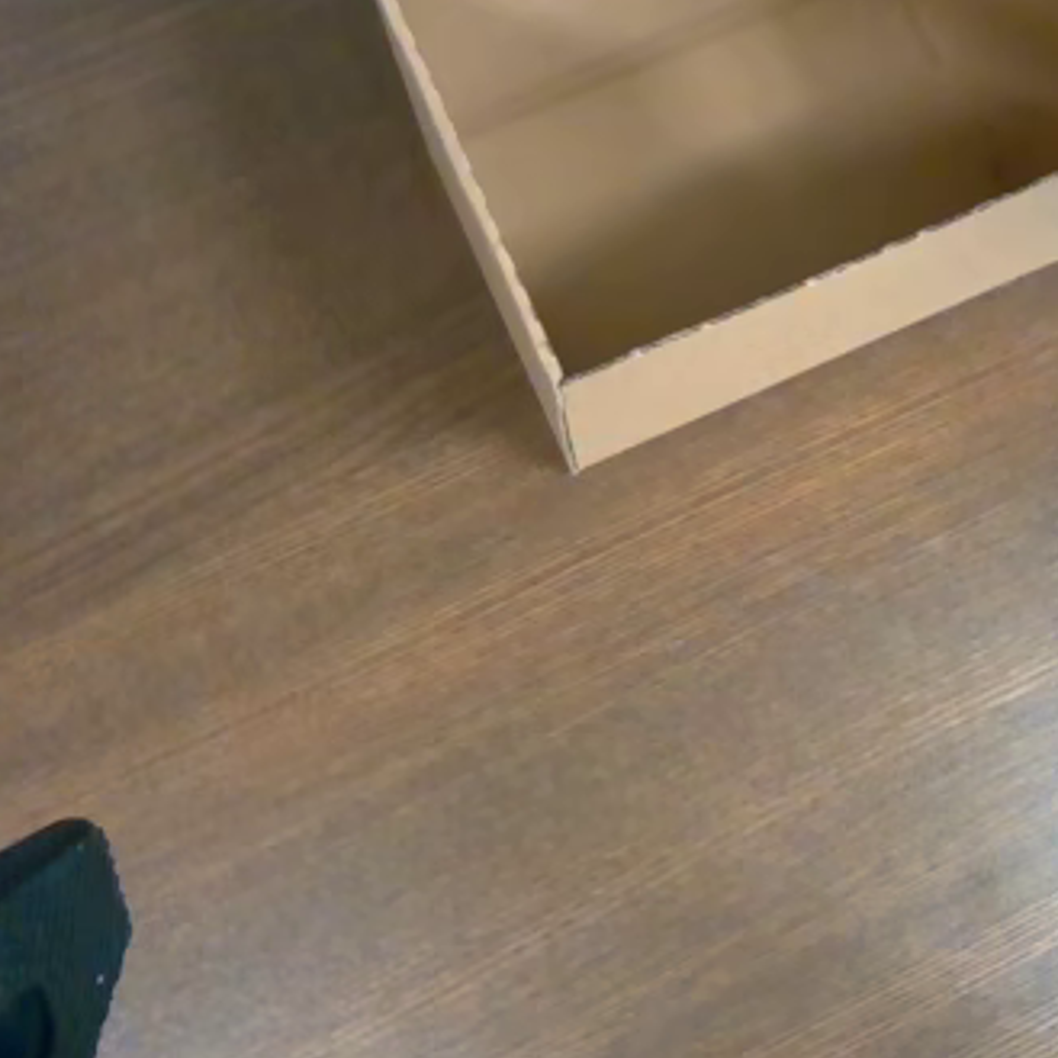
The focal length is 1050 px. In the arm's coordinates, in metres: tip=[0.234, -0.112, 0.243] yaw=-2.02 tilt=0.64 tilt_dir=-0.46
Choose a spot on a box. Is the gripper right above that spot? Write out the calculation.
Box: pixel (786, 123)
Going straight down, the gripper lands at: (633, 740)
Offset right in the image ≈ 0.054 m
Offset up in the image ≈ 0.222 m
Image right, in the arm's axes = (cos(yaw), sin(yaw)) = (cos(-2.02), sin(-2.02)) = (-0.434, -0.901)
Image up, in the arm's axes = (-sin(yaw), cos(yaw)) = (0.901, -0.434)
Move = offset right · image right + offset up · image up = 0.054 · (-0.434, -0.901) + 0.222 · (0.901, -0.434) = (0.177, -0.145) m
New position = tip + move = (0.234, -0.112) + (0.177, -0.145) = (0.411, -0.257) m
Length of the move = √(0.177² + (-0.145)²) = 0.229 m
Lined up (within 0.02 m)? 0.229 ≥ 0.02, so no
